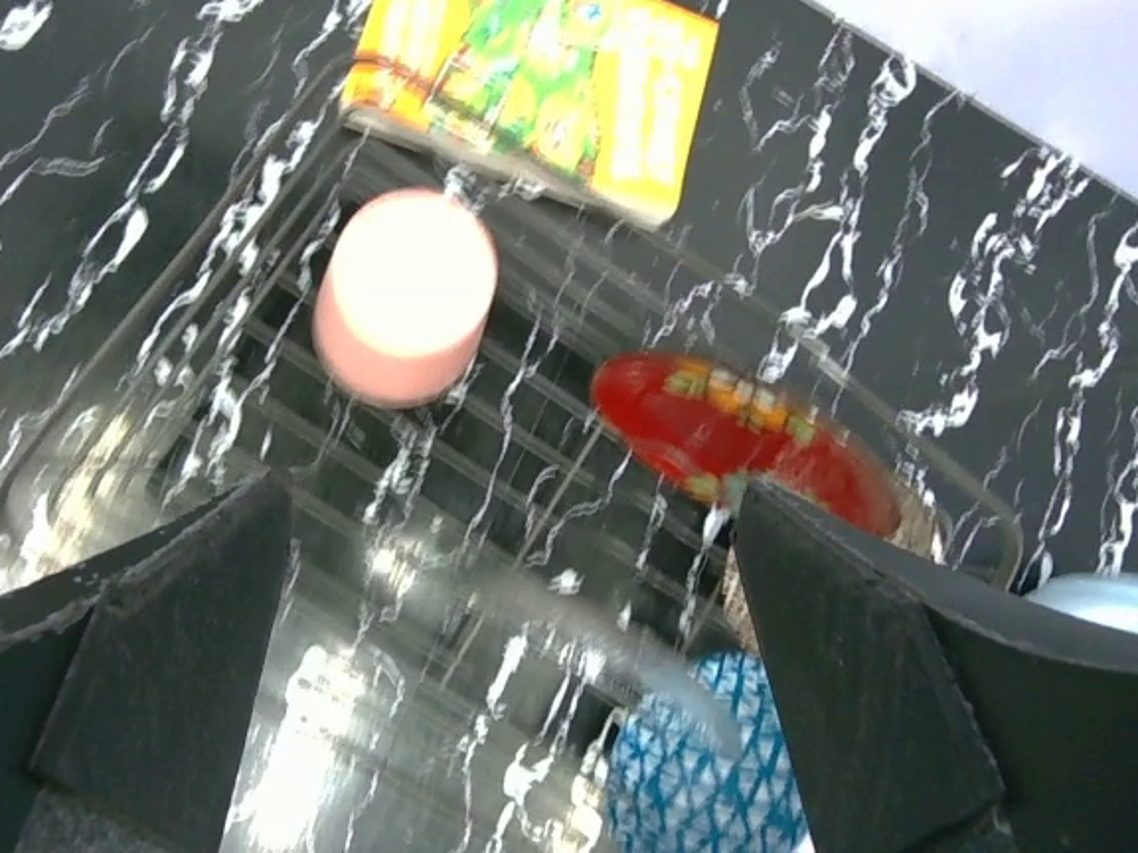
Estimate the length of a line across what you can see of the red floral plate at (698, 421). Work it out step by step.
Actual span ≈ 15.2 cm
Edges: (595, 376), (897, 522)
Span in pixels = √((897 - 595)² + (522 - 376)²) = 335 px
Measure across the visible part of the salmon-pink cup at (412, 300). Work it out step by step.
Actual span ≈ 6.1 cm
Edges: (325, 272), (485, 325)
Span in pixels = √((485 - 325)² + (325 - 272)²) = 169 px
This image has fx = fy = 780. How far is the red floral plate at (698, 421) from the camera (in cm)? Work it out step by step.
Depth = focal length · actual span / span in pixels = 780 · 15.2 / 335 = 35.4 cm
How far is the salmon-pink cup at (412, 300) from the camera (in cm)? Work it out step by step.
Depth = focal length · actual span / span in pixels = 780 · 6.1 / 169 = 28.2 cm
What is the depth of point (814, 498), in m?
0.390
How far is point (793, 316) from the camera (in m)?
0.491
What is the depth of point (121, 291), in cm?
40.8
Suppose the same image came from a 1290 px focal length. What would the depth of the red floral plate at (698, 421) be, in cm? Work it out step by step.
Depth = focal length · actual span / span in pixels = 1290 · 15.2 / 335 = 58.5 cm
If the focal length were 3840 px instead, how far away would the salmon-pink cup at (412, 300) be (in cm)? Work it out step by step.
Depth = focal length · actual span / span in pixels = 3840 · 6.1 / 169 = 138.6 cm
